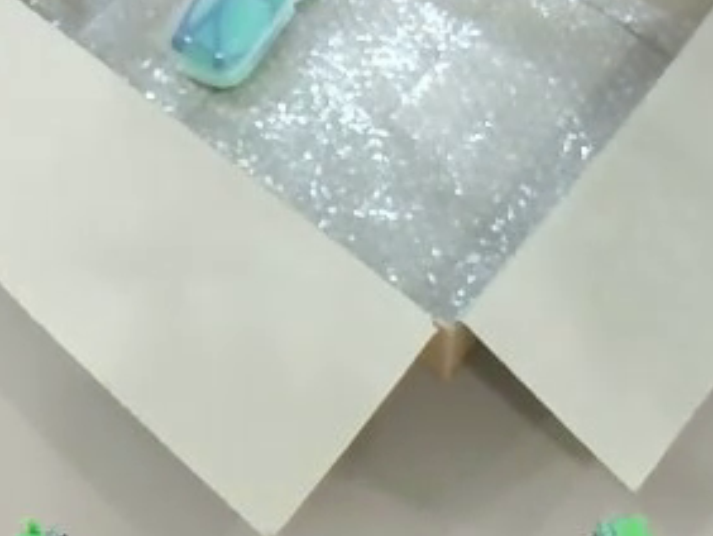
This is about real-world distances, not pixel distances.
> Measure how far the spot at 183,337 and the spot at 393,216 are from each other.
5.8 inches
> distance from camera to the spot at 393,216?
20.5 inches
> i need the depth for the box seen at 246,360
16.8 inches
